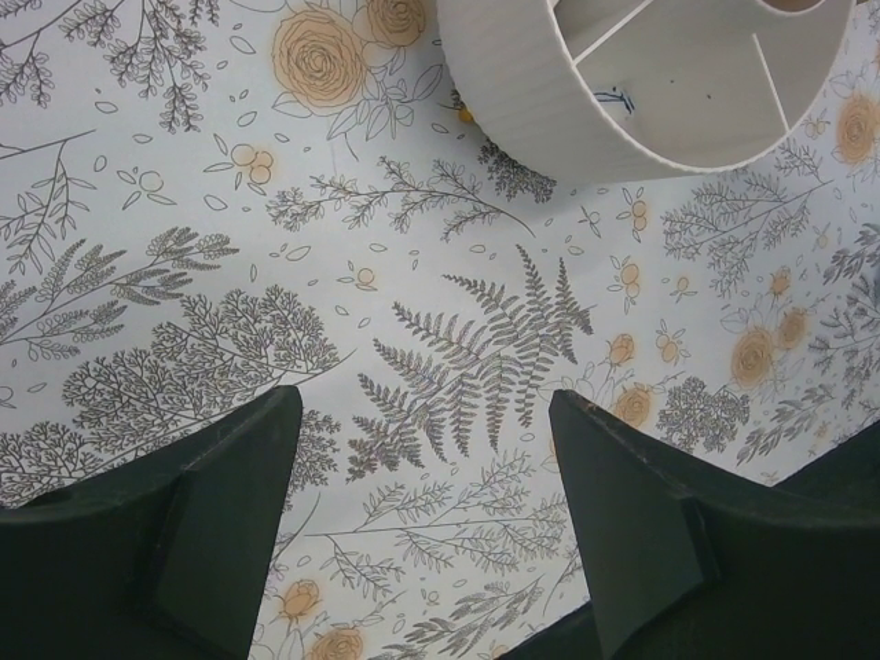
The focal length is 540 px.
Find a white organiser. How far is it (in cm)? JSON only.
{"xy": [542, 95], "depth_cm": 18.2}
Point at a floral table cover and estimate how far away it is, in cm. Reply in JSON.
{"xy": [257, 195], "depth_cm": 22.4}
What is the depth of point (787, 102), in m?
0.208
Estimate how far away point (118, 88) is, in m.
0.199
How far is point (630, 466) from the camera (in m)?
0.092
